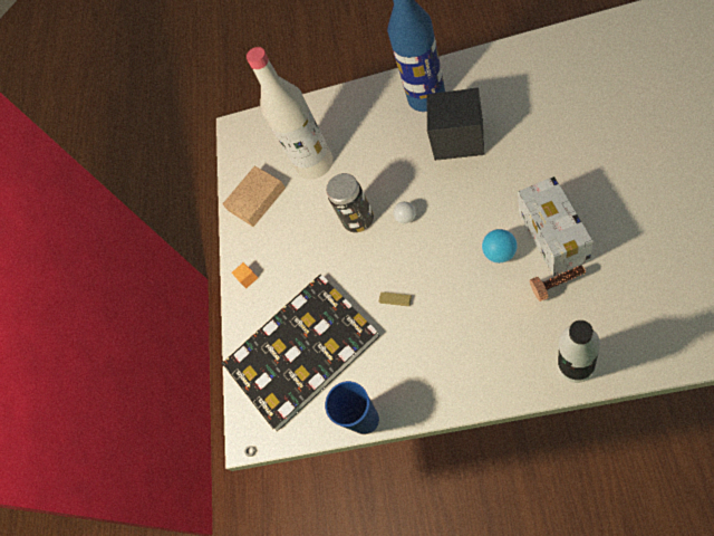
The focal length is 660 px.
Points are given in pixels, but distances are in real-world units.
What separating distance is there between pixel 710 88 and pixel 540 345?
552 mm

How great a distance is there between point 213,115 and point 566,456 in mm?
1629

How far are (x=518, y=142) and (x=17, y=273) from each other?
94.9cm

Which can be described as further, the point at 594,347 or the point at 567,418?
the point at 567,418

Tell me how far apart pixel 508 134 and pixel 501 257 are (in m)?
0.271

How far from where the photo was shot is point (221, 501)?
1759 millimetres

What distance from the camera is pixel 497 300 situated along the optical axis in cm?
107.2

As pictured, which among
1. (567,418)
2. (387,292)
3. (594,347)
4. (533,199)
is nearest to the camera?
(594,347)

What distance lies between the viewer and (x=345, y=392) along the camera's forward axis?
989 millimetres

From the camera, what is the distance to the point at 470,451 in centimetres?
165.3

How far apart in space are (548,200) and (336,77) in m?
1.422

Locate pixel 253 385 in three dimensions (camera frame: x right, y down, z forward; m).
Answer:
(-0.172, 0.197, 1.097)

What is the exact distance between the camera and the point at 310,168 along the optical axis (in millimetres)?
1236

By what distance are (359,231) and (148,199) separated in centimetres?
132.2

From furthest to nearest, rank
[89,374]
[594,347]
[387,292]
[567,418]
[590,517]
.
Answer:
1. [567,418]
2. [590,517]
3. [89,374]
4. [387,292]
5. [594,347]

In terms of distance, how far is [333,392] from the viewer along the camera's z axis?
3.172ft

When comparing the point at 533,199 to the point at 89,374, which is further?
the point at 89,374

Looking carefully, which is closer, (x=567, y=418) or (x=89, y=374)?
(x=89, y=374)

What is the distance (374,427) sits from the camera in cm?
101.7

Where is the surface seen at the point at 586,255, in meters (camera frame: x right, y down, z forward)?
(0.361, -0.020, 1.033)

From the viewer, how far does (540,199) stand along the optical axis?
104.7 centimetres

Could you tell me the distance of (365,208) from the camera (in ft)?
3.749

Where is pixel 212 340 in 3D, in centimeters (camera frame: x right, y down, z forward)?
(-43.5, 21.6, 197.6)
